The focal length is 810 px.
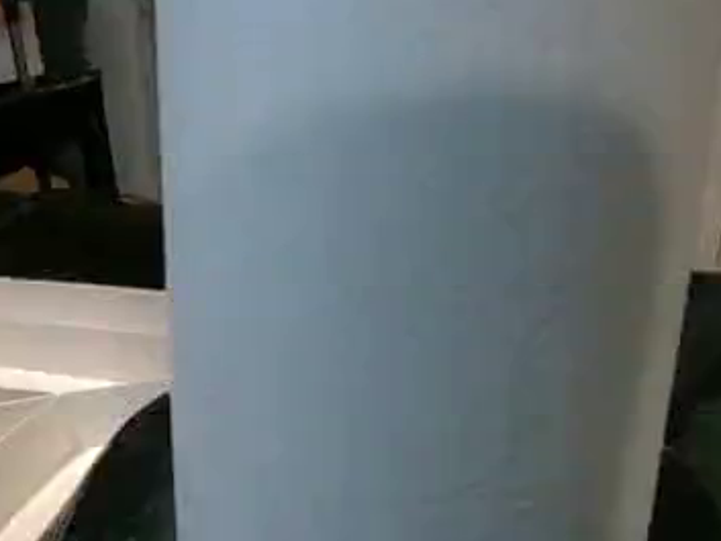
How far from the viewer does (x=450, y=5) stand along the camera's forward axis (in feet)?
0.16

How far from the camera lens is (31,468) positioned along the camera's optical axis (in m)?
0.37

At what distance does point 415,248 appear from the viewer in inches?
2.04

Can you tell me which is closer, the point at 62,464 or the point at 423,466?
the point at 423,466

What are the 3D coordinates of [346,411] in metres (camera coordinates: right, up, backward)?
(-0.001, -0.010, -0.054)

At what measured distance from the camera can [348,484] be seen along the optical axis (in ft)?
0.18

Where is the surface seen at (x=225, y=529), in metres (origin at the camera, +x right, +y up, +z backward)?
(-0.010, -0.020, -0.059)

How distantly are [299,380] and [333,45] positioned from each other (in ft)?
0.07

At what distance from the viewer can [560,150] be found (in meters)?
0.05

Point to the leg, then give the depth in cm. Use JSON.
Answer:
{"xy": [429, 327], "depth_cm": 5.2}

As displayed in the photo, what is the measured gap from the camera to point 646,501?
6.4 centimetres

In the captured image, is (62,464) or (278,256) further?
(62,464)

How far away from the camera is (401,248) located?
52 millimetres

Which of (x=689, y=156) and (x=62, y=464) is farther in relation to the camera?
(x=62, y=464)

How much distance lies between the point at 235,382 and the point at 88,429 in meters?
0.39

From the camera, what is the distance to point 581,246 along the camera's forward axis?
53 millimetres

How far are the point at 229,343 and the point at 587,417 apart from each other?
2.6cm
